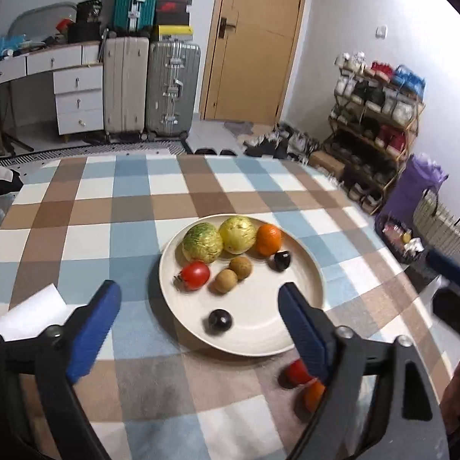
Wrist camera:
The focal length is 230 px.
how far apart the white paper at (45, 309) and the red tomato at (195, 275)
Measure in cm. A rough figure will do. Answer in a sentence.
The red tomato at (195, 275) lies at a distance from the white paper at (45, 309) of about 15 centimetres.
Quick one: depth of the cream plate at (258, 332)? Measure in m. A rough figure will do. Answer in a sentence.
In this image, the depth of the cream plate at (258, 332) is roughly 0.22 metres.
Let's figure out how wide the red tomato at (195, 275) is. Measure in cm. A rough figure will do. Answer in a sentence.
The red tomato at (195, 275) measures 3 centimetres across.
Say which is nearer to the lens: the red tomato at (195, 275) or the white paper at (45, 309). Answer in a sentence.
For the red tomato at (195, 275) versus the white paper at (45, 309), closer to the camera is the white paper.
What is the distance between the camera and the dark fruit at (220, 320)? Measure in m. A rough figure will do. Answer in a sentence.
The depth of the dark fruit at (220, 320) is 0.21 metres.
